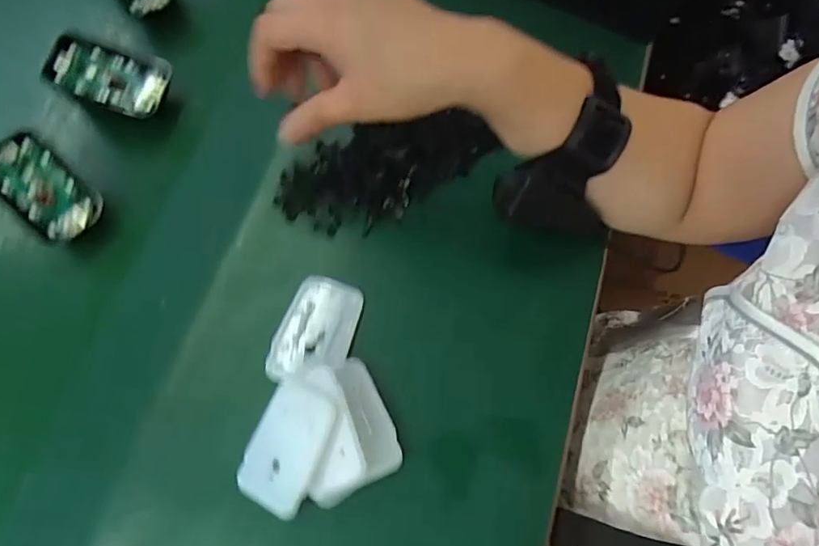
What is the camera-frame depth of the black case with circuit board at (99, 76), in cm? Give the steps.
Edges: (46, 59), (168, 95)
Physical size across the line of sight ~ 8.8 cm
Size in the image = sqrt((168 - 46)**2 + (95 - 59)**2) = 127 px
Focal length ~ 520 px
Distance = focal length * physical size / size in the image = 520 * 8.8 / 127 = 36.0 cm
